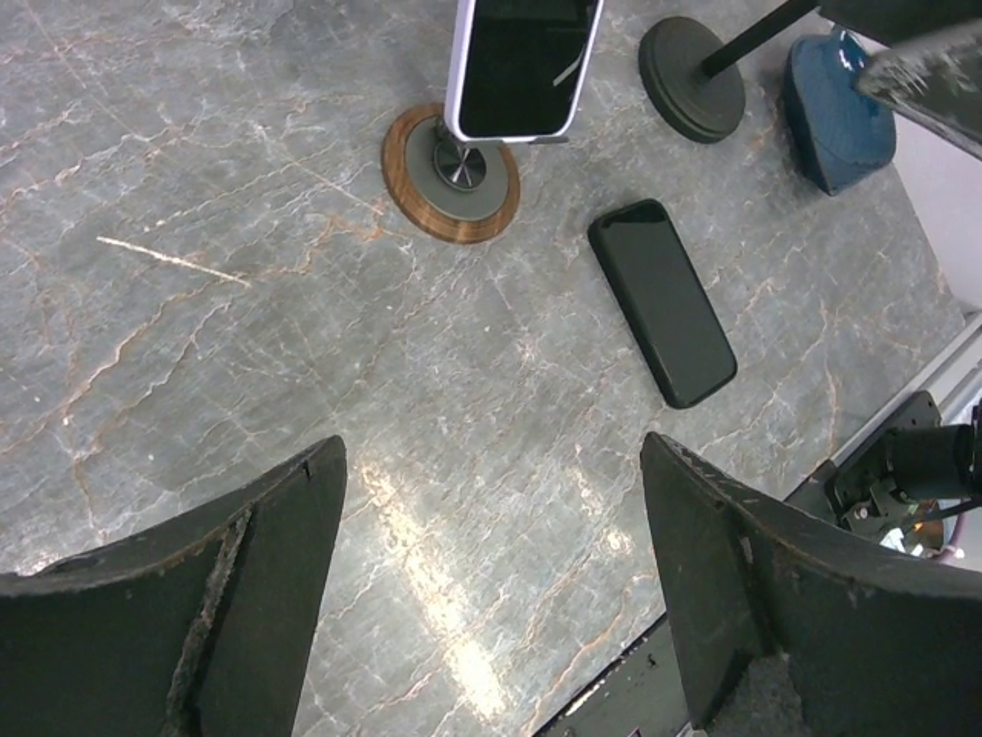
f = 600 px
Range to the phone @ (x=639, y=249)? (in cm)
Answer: Approx. 43.4 centimetres.
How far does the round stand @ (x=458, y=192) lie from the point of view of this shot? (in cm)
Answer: Approx. 37.0 centimetres.
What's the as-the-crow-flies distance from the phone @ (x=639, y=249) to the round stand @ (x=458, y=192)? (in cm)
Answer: Approx. 14.3 centimetres.
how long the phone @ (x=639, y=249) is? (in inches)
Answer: Approx. 5.8 inches.
